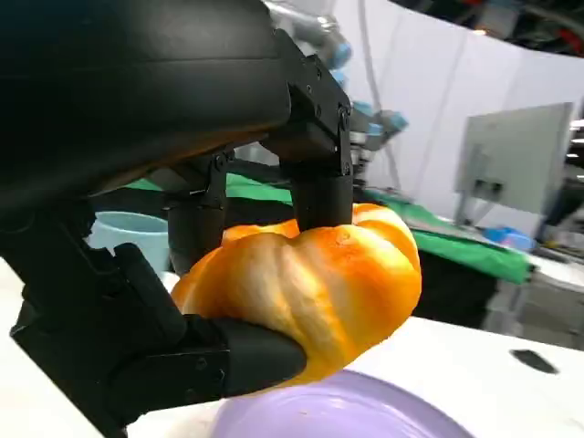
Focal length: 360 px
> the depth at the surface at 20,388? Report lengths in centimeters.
Roughly 24.5 cm
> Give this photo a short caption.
Robot gripper holding a bread roll
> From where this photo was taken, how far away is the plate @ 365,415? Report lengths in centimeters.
Roughly 29.1 cm
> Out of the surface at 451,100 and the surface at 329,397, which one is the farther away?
The surface at 451,100
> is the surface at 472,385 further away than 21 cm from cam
Yes
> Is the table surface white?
Yes, the table surface is white.
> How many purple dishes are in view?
There is one purple dish in view.
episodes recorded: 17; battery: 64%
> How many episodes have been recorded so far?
17 episodes have been recorded so far.
